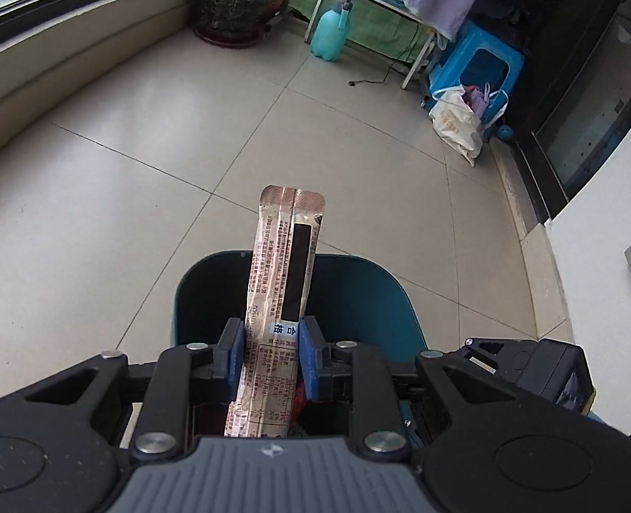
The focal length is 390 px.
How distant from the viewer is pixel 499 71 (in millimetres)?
1284

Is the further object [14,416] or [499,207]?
[499,207]

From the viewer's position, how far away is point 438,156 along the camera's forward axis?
1.158 meters

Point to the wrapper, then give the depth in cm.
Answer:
[283,272], 14.5 cm

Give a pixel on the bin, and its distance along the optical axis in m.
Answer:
(359, 299), 0.385 m

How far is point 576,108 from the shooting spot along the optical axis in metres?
1.274

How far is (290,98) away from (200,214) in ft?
1.781

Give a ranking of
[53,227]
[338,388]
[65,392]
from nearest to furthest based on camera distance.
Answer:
[65,392]
[338,388]
[53,227]

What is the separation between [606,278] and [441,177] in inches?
21.80

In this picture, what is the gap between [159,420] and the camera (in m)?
0.065

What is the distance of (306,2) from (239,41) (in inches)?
18.63

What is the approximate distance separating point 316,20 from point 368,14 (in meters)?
0.353

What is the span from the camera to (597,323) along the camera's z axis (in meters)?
0.652

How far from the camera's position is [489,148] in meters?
1.415

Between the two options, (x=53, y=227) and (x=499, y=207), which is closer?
(x=53, y=227)

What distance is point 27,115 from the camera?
62.1 centimetres

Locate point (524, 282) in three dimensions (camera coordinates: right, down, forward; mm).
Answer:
(542, 73, 913)

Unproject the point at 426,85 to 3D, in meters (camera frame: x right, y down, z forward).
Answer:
(0.467, -0.682, 1.444)

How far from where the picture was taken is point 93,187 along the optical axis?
0.594 meters
